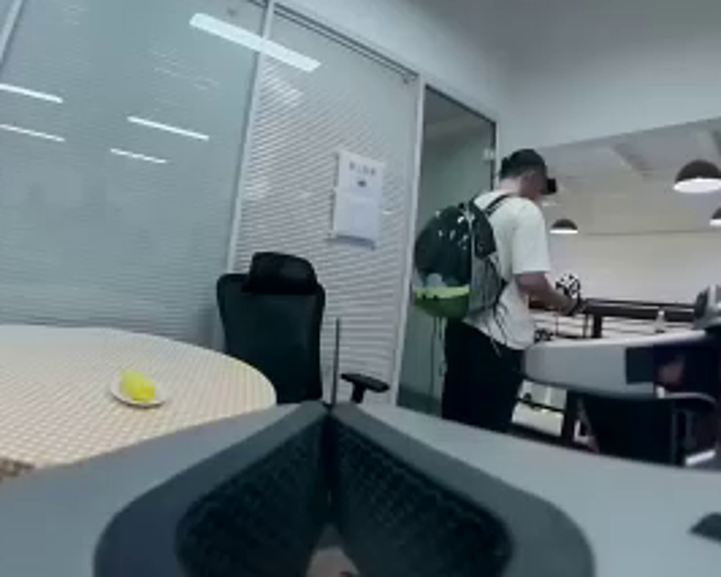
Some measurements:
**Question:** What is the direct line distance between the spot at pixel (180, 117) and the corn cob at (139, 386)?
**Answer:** The distance separating the spot at pixel (180, 117) and the corn cob at (139, 386) is roughly 120 centimetres.

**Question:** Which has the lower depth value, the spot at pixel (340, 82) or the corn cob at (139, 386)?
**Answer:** Depth-wise, of the spot at pixel (340, 82) and the corn cob at (139, 386), the nearer is the corn cob at (139, 386).

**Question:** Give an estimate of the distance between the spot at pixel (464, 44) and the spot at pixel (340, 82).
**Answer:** The spot at pixel (464, 44) and the spot at pixel (340, 82) are 128 centimetres apart.

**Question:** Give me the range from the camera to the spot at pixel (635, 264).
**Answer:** The spot at pixel (635, 264) has a depth from the camera of 314 centimetres.

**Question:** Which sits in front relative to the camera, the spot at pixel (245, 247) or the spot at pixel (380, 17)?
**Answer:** The nearer to the camera, of the spot at pixel (245, 247) and the spot at pixel (380, 17), is the spot at pixel (245, 247).

